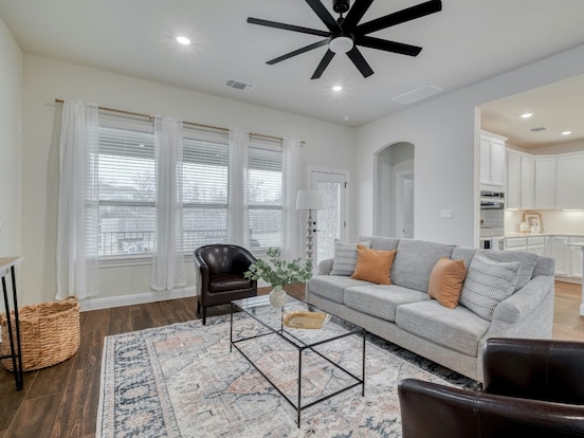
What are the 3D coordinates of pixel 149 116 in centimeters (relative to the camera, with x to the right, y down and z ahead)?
(-189, -137, 408)

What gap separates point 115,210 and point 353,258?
3079 millimetres

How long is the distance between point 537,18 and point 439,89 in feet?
4.98

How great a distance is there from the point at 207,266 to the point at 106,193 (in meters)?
1.66

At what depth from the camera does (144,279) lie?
413cm

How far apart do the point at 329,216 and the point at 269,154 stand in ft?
5.68

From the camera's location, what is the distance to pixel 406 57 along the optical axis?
3.27m

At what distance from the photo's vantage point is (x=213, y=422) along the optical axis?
1725 mm

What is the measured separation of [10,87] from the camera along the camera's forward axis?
10.4 feet

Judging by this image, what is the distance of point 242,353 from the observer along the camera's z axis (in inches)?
94.6

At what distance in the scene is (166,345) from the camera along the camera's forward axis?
108 inches

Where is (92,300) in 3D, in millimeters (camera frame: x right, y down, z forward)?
(-2464, 1018, 3839)

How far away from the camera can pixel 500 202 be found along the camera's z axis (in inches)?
184

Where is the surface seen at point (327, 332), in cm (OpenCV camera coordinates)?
(25, 78, 202)

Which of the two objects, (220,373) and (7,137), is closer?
(220,373)

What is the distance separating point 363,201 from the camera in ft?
19.5

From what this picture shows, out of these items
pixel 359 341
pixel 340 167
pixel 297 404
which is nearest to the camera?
pixel 297 404

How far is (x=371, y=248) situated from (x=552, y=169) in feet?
16.6

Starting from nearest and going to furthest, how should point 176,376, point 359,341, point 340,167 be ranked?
1. point 176,376
2. point 359,341
3. point 340,167

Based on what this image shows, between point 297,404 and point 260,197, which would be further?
point 260,197

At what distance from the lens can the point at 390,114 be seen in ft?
17.1

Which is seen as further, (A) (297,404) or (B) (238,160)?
(B) (238,160)

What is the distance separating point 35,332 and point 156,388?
1.09 m
